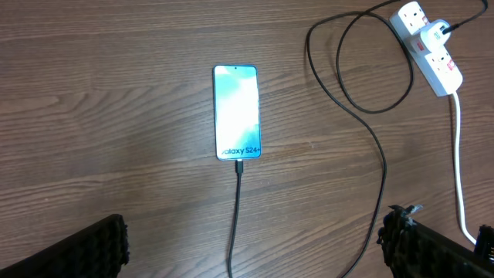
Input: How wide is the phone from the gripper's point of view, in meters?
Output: I'd put it at 0.076 metres.
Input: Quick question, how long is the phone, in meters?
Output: Maybe 0.156 metres.
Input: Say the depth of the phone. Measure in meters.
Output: 0.420 metres, roughly.
